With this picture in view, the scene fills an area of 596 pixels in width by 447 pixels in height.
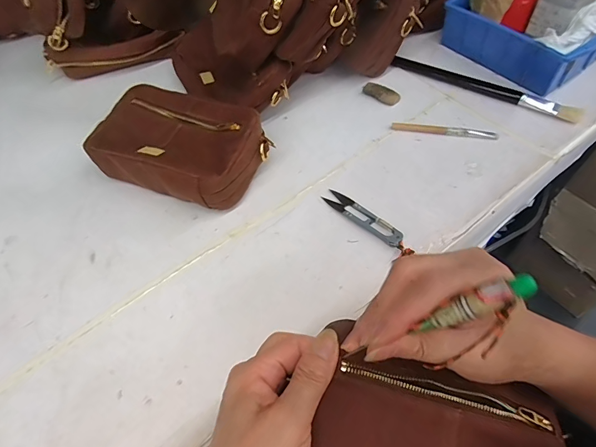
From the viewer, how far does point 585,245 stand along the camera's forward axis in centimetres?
85.4

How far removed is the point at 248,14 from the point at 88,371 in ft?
1.279

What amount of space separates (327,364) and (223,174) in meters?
0.241

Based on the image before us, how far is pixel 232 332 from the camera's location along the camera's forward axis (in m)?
0.347

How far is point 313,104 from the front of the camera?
51.2cm

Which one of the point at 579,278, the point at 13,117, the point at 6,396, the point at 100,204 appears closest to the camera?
the point at 6,396

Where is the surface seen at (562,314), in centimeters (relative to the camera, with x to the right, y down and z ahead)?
(83.8, 29.0, 113.5)

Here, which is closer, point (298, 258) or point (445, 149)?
point (298, 258)

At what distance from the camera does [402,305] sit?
0.190 m

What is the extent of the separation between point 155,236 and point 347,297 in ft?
0.724

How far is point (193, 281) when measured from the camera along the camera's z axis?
1.254ft

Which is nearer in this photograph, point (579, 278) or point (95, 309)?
point (95, 309)

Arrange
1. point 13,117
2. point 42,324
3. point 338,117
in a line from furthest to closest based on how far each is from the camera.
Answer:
point 13,117, point 338,117, point 42,324

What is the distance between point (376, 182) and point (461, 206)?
0.096m

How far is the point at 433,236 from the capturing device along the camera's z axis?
37.8 centimetres

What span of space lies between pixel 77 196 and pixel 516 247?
3.362ft

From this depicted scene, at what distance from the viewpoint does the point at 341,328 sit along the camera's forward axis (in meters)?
0.237

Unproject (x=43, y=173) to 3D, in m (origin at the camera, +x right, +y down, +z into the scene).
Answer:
(-0.330, -0.065, 0.505)

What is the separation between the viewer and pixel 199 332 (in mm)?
351

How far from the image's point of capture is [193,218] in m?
0.430

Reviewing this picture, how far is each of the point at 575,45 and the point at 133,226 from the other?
0.573m

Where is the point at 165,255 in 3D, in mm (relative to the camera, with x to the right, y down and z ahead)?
(-139, 34, 404)

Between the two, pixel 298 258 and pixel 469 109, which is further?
pixel 469 109
